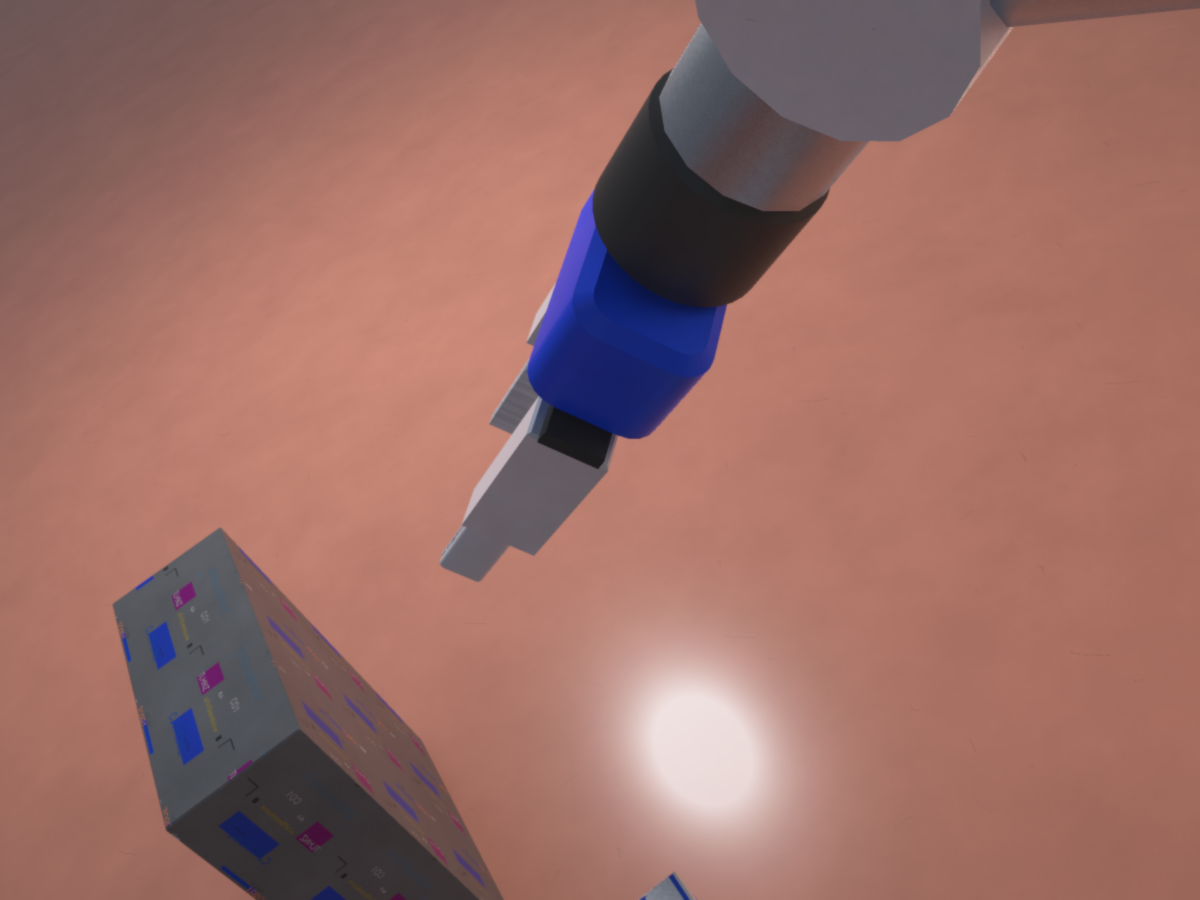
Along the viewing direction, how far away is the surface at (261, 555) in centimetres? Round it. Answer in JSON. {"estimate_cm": 93}
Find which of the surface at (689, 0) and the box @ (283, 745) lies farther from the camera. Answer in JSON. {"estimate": "surface at (689, 0)"}
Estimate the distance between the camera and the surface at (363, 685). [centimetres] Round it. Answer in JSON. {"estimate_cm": 67}
